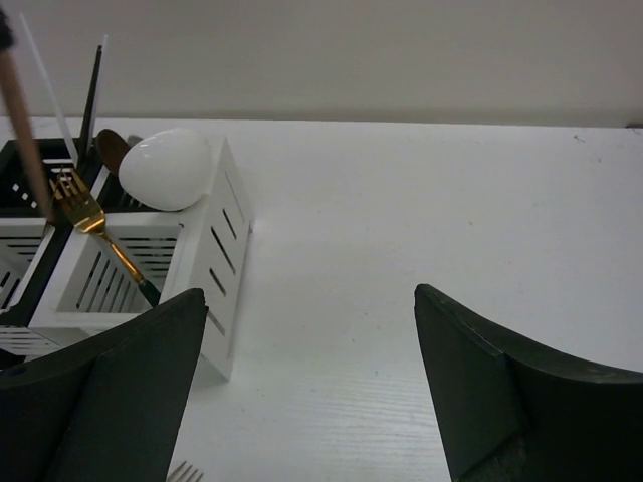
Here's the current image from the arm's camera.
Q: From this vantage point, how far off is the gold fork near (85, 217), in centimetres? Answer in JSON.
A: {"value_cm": 30.4}
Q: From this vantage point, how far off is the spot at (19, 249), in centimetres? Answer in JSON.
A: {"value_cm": 34.5}
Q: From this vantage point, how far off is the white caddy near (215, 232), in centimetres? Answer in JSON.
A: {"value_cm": 33.3}
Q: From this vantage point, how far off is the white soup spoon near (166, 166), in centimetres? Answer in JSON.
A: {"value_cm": 25.0}
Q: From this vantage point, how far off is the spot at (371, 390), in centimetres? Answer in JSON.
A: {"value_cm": 35.5}
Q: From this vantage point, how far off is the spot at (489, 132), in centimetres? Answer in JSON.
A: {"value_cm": 52.9}
